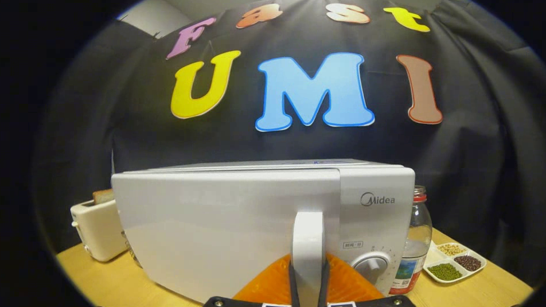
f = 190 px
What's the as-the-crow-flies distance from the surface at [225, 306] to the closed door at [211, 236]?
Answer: The distance is about 3.7 in.
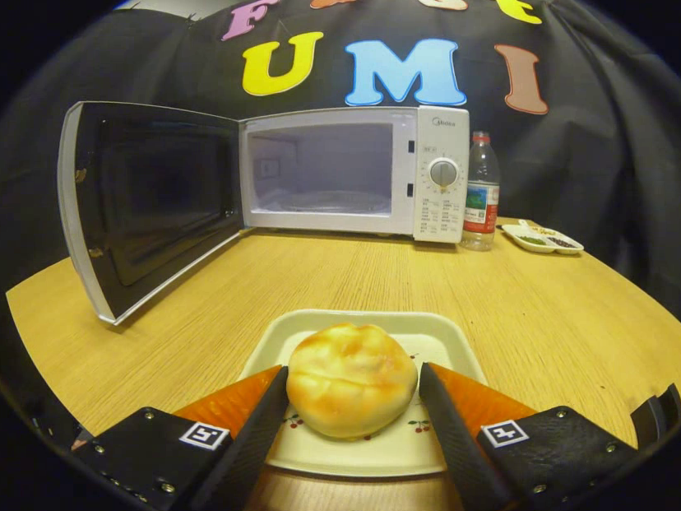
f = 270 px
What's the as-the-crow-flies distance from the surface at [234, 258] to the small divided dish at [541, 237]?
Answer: The distance is about 22.4 in.
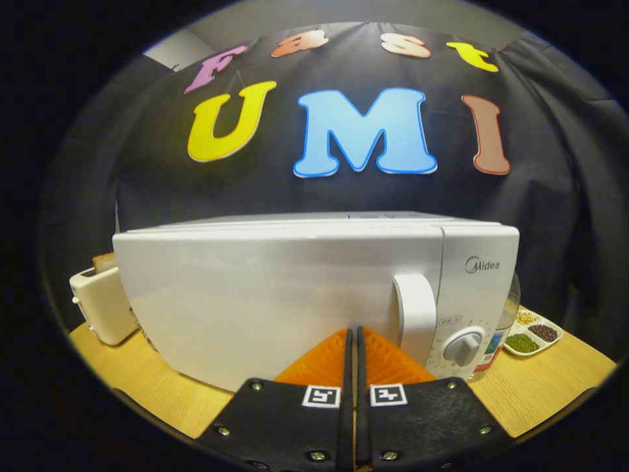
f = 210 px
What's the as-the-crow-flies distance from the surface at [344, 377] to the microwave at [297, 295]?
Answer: The distance is about 2.7 in.
